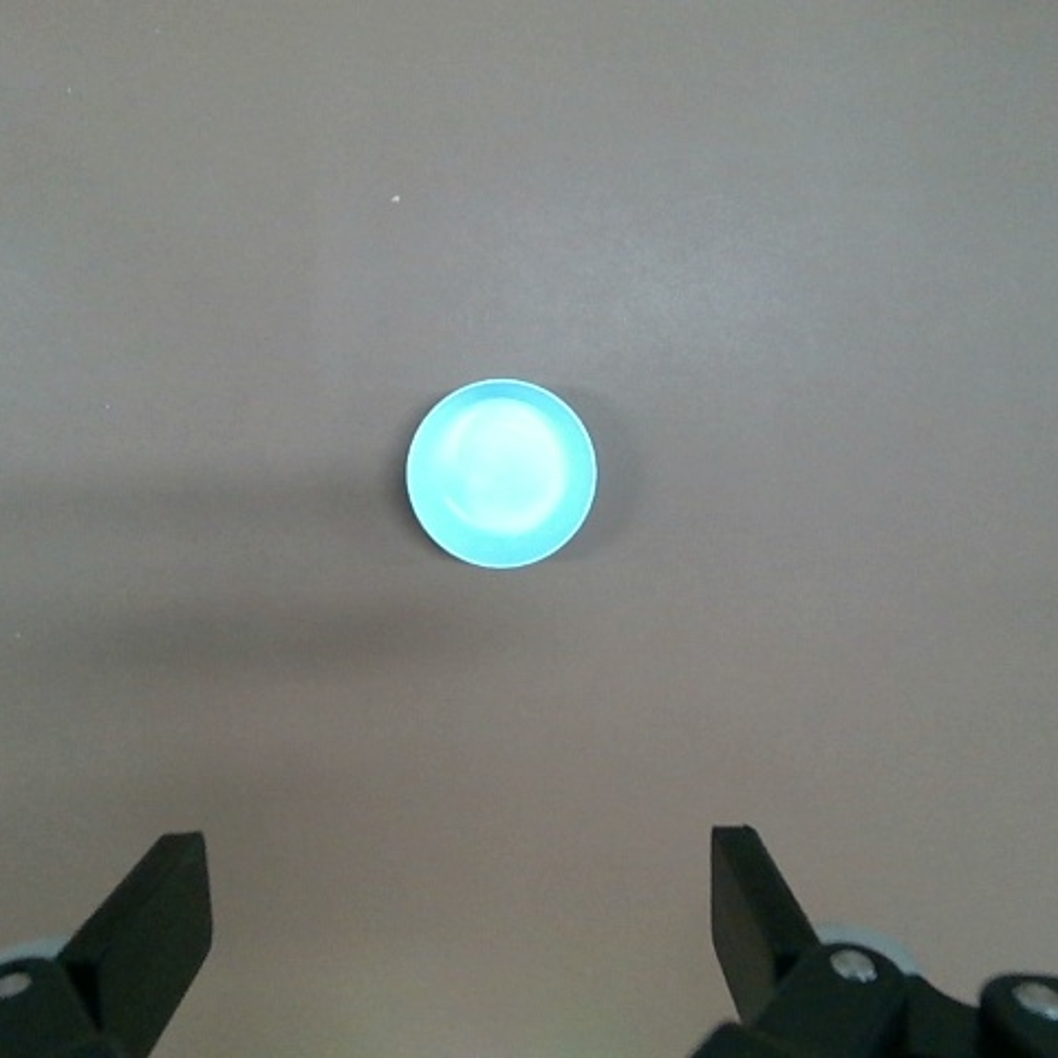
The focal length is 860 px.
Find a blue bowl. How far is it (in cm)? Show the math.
Location: (499, 452)
Edge pixels: (406, 473), (596, 473)
Span in the image = 596 - 406 = 190 px
Real span ≈ 12.4 cm
Distance = focal length × real span / span in the image = 860 × 12.4 / 190 = 56.1 cm
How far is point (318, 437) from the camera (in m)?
0.57
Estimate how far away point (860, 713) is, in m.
0.62
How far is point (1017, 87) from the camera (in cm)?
54.4
